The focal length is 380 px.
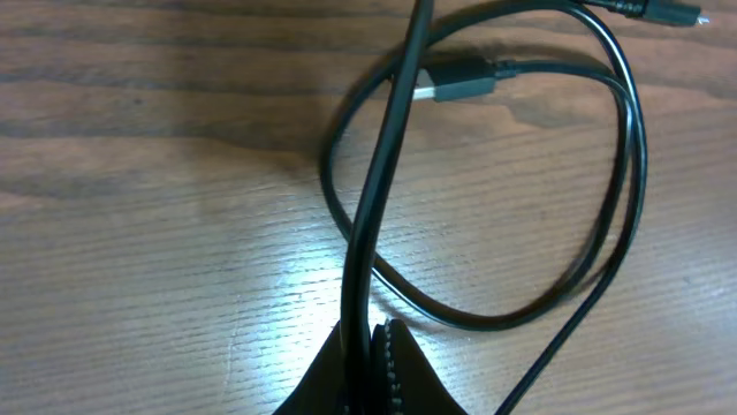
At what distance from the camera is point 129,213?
0.417ft

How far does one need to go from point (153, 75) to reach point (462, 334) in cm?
15.6

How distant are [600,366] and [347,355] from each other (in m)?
0.174

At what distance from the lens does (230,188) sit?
0.132m

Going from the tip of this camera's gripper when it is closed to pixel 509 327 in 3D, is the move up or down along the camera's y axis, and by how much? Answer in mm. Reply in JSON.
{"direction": "down", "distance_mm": 21}

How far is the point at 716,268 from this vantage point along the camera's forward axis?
0.615 feet

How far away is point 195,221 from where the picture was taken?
0.132 meters

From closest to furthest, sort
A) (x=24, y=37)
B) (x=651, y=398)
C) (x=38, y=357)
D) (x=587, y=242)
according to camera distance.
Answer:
(x=24, y=37) → (x=38, y=357) → (x=587, y=242) → (x=651, y=398)

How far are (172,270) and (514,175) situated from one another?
136mm

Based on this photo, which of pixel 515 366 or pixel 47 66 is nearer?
pixel 47 66

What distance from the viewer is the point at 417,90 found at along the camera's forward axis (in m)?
0.131

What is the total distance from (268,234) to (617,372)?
191 millimetres

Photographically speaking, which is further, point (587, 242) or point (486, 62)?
point (587, 242)

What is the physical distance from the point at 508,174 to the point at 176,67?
126 millimetres

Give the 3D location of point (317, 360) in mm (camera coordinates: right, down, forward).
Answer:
(-10, 29, 71)

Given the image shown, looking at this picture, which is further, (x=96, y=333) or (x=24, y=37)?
(x=96, y=333)

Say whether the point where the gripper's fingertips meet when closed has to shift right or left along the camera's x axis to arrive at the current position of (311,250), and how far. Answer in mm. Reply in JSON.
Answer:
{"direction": "left", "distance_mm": 22}

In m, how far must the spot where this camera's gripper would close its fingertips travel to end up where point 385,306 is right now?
0.062

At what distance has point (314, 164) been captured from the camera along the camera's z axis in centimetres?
13.5

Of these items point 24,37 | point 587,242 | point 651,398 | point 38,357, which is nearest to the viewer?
point 24,37

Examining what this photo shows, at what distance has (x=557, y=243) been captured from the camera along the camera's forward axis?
0.164 meters

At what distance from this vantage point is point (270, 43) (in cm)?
12.2

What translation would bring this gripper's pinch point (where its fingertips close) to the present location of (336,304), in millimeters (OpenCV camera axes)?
(-13, 5, 56)

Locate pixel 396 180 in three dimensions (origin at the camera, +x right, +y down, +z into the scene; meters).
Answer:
(0.010, -0.010, 0.142)

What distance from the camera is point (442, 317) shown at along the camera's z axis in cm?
16.1

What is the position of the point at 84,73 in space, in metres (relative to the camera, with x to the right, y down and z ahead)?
(-0.088, -0.042, 0.114)
